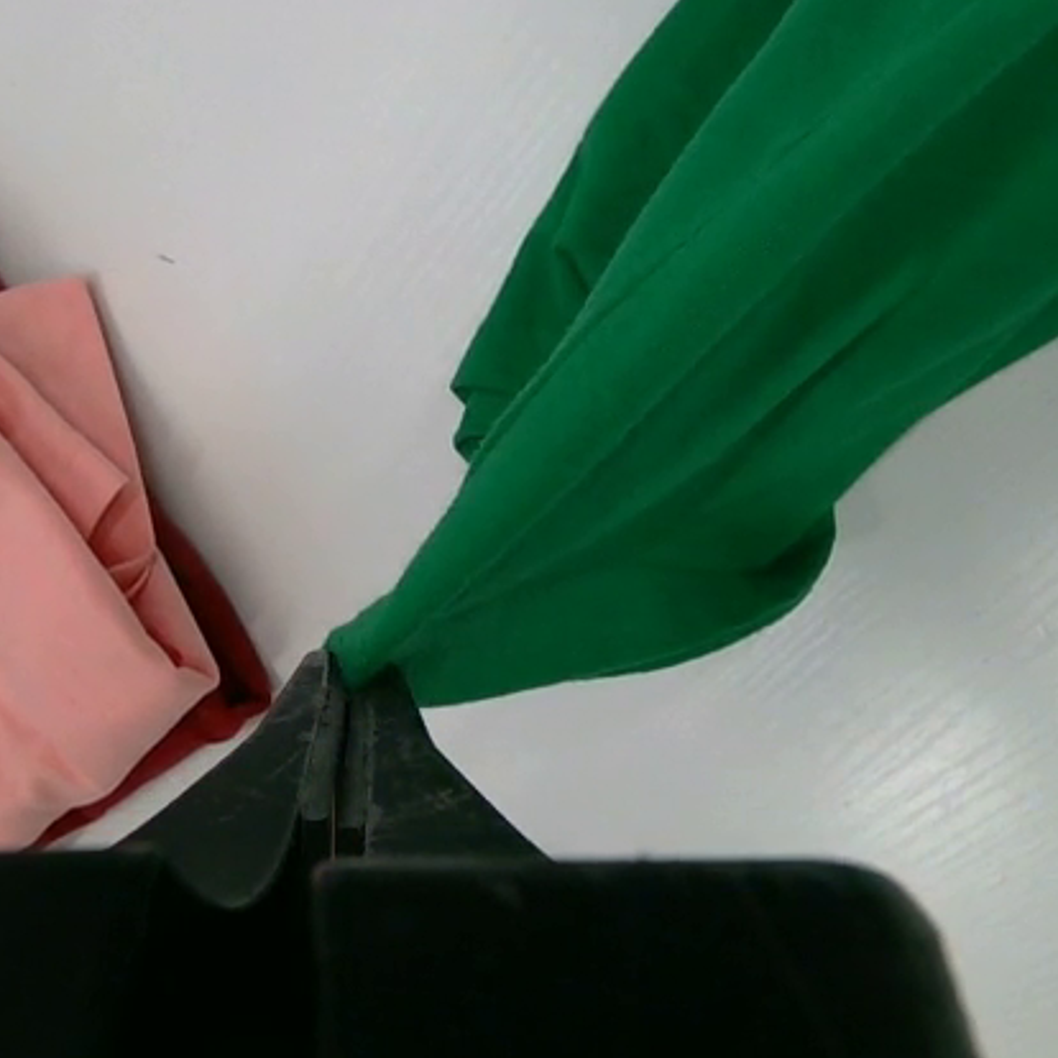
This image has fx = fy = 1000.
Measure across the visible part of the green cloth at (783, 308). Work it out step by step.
Physical span ≈ 11.1 cm
Edges: (604, 106), (897, 437)
Span in the image = √((897 − 604)² + (437 − 106)²) = 442 px
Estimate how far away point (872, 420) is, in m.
0.236
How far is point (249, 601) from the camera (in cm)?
36.5
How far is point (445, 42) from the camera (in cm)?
28.4
